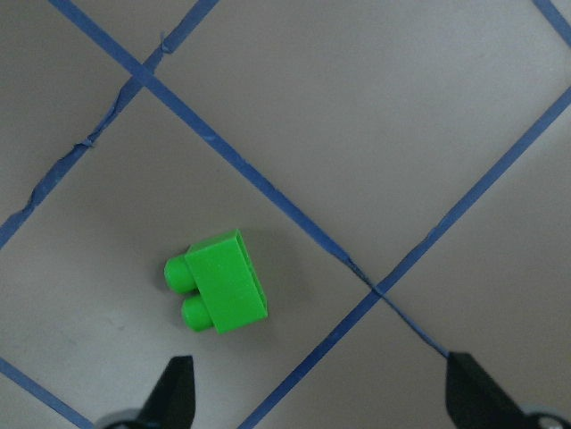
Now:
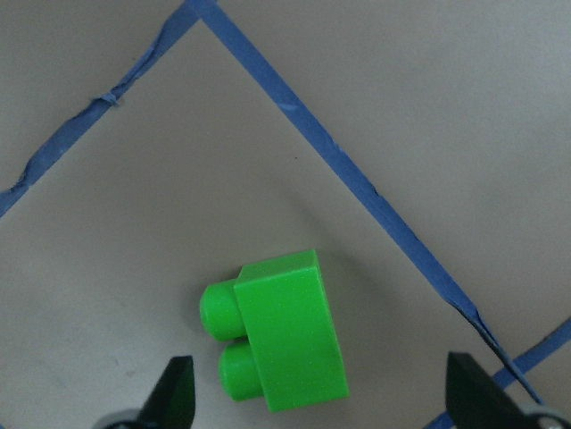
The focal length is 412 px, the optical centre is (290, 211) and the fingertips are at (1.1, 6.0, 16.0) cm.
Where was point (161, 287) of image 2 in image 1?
[136, 265]
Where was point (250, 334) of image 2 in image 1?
[199, 287]
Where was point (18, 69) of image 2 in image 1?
[20, 127]
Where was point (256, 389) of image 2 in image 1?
[208, 322]
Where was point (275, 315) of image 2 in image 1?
[214, 272]
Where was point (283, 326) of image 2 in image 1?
[220, 279]
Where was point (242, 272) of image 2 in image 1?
[190, 248]
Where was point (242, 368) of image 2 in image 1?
[197, 310]
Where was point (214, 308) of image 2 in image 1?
[174, 274]
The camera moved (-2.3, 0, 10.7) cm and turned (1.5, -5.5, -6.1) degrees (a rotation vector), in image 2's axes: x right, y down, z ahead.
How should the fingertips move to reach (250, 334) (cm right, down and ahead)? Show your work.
Same point in image 1: (199, 287)
Lens distortion: small
With the camera's turn undone = (199, 287) rotated by (-1.5, 5.5, 6.1) degrees = (231, 289)
Disparity in y = 289 - 334 = -45 px
Pixels from centre = 289 - 211 = 78 px
Depth = (focal length * move down - pixels from centre * move ahead) / disparity = (412 * 0 - 78 * 10.7) / (-45) = (0 - 834.6) / (-45) = -834.6 / (-45) = 18.5 cm
Right of the camera = (x - centre x) * depth / focal length = (250 - 290) * 18.5 / 412 = -1.8 cm
Down from the camera = (y - centre y) * depth / focal length = (334 - 211) * 18.5 / 412 = 5.5 cm
From the fingertips = (right, down, depth) - fingertips = (-1.8, 5.5, 18.5) - (1.1, 6.0, 16.0) = (-2.9, -0.5, 2.5) cm
Between the fingers? no
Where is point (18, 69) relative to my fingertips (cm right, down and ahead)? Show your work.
Same point in image 1: (20, 127)
Lens distortion: small
With the camera's turn undone = (20, 127) rotated by (-1.5, 5.5, 6.1) degrees = (84, 118)
Disparity in x = 84 - 18 = 66 px
Pixels from centre = 84 - 290 = -206 px
Depth = (focal length * move right - pixels from centre * move ahead) / disparity = (412 * (-2.3) - (-206) * 10.7) / 66 = (-947.6 - (-2204.2)) / 66 = 1256.6 / 66 = 19.0 cm
Right of the camera ≈ -12.7 cm
Down from the camera ≈ -6.6 cm
From the fingertips = (right, down, depth) - fingertips = (-12.7, -6.6, 19.0) - (1.1, 6.0, 16.0) = (-13.8, -12.6, 3.0) cm
Between the fingers? no
